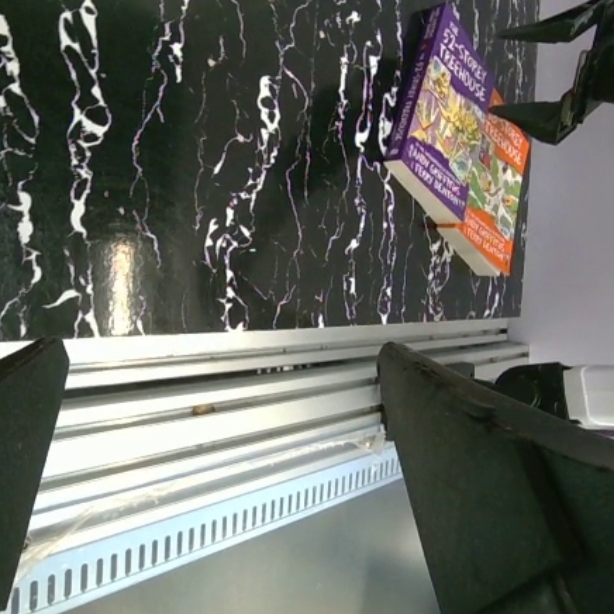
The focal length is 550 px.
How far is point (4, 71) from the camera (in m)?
0.299
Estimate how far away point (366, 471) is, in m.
0.558
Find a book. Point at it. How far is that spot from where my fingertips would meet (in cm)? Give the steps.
Where the fingertips would meet: at (221, 359), depth ≈ 14.9 cm
Book: at (438, 131), depth ≈ 57.7 cm
Forward = object depth − fingertip depth = 57.7 − 14.9 = 42.8 cm
Right of the fingertips ≈ 22.3 cm
Down from the fingertips ≈ -18.5 cm
Total distance = √(forward² + right² + down²) = √(42.8² + 22.3² + (-18.5)²) = 51.7 cm
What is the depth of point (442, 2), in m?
0.615
